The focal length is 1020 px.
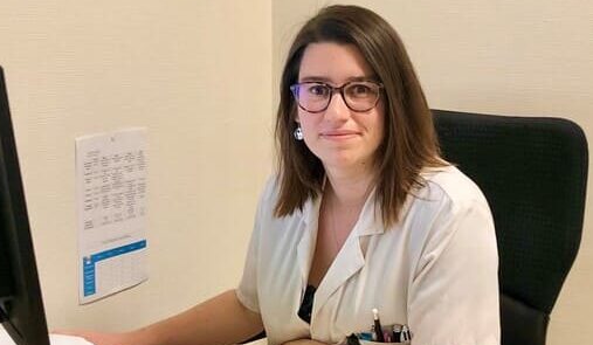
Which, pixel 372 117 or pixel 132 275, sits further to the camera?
pixel 132 275

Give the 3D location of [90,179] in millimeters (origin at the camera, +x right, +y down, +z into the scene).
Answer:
(-387, 13, 1918)

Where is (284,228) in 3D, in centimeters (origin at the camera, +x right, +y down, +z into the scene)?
(-2, 11, 192)

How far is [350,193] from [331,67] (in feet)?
0.78

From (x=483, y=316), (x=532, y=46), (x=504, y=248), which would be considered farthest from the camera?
(x=532, y=46)

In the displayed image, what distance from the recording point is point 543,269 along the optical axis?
6.39 feet

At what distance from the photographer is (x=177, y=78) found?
2.20 metres

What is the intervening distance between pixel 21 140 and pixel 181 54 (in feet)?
1.83

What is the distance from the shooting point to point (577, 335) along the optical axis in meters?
2.46

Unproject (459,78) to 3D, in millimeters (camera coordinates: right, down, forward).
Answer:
(396, -228, 2493)

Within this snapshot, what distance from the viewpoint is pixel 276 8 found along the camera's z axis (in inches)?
105

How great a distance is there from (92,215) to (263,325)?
39cm

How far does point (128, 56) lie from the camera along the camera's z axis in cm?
202

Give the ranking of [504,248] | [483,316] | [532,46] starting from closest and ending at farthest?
[483,316] < [504,248] < [532,46]

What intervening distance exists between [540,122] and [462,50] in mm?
551

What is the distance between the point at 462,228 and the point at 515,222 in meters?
0.35

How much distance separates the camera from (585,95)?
93.1 inches

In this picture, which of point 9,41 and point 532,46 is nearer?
point 9,41

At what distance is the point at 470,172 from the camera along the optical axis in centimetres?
205

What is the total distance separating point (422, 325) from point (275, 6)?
4.19 feet

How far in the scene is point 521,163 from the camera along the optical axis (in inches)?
78.0

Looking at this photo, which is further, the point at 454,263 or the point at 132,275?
the point at 132,275

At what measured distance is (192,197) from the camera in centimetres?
229
